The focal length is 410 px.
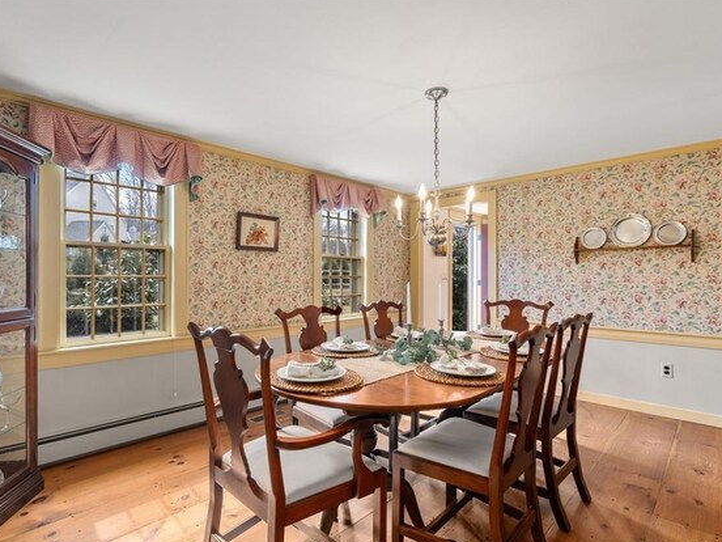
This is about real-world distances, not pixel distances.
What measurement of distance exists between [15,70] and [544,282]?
4445 millimetres

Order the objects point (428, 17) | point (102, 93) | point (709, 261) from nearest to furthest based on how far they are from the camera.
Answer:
point (428, 17) < point (102, 93) < point (709, 261)

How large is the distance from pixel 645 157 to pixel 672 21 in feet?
7.25

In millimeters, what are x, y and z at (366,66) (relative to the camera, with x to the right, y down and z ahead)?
(28, -1063, 2125)

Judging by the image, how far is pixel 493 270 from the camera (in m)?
4.59

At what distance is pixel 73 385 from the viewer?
103 inches

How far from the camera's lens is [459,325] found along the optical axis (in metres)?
6.23

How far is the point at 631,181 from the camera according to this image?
3.74m

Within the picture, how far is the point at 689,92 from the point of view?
2491 millimetres

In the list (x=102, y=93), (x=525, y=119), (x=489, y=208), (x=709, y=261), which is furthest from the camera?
(x=489, y=208)

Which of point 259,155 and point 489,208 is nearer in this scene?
point 259,155

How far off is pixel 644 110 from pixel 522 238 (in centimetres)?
179

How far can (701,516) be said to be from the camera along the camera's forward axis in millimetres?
2124

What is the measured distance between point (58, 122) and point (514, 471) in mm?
3136

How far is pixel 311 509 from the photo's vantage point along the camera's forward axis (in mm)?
1425

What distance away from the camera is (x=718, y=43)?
196cm

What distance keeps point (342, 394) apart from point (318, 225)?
2.76 m

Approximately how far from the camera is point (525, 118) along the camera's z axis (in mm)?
2847

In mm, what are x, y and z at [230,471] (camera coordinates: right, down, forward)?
(-499, 769, 1540)

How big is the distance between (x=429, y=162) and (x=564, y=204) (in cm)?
143

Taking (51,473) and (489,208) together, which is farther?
(489,208)

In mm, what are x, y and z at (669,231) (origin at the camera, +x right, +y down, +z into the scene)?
(2627, -340, 3571)
